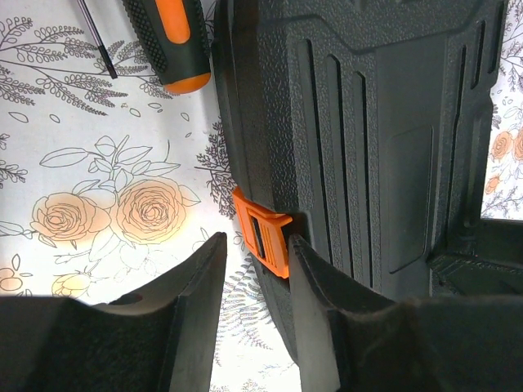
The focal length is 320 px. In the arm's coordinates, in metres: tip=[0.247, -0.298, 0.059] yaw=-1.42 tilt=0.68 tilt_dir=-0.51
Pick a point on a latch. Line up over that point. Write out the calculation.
Latch: at (263, 233)
Spot straight below the gripper: (220, 205)
Error right in the image ≈ 0.006 m
Error up in the image ≈ 0.000 m
Image right, in the arm's axes = (cos(yaw), sin(yaw)) = (cos(-1.42), sin(-1.42)) = (0.150, -0.989)
Image up, in the arm's axes = (-sin(yaw), cos(yaw)) = (0.989, 0.150)
Move = error right * image right + error up * image up = 0.006 * (0.150, -0.989) + 0.000 * (0.989, 0.150) = (0.001, -0.006) m
Goal = tip + move = (0.247, -0.298) + (0.001, -0.006) = (0.248, -0.304) m
Distance to move = sqrt(0.001^2 + (-0.006)^2) = 0.006 m
Already lined up (within 0.02 m)? 0.006 < 0.02, so yes
